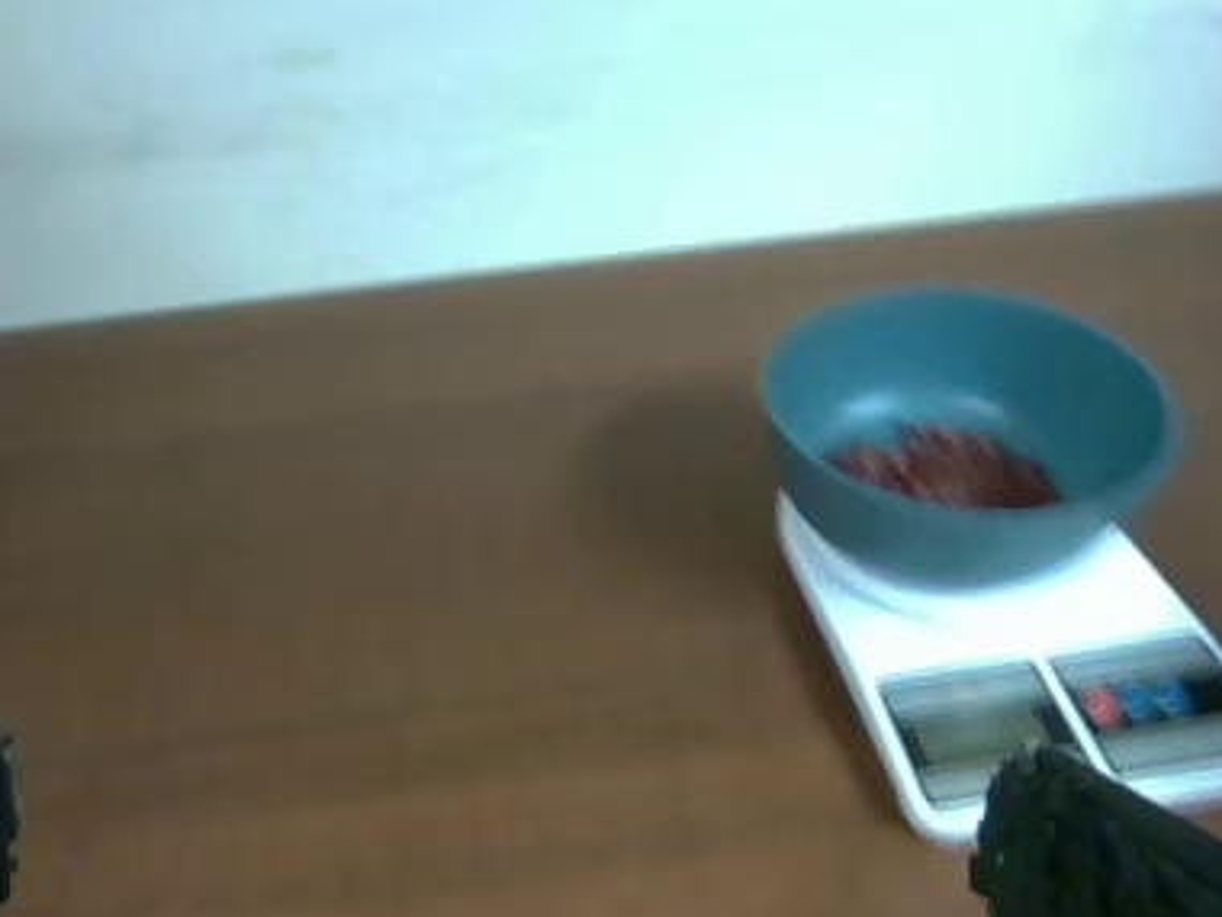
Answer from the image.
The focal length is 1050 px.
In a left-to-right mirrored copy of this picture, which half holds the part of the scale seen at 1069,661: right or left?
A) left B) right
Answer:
A) left
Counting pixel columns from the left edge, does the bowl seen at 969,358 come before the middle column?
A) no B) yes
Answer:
A) no
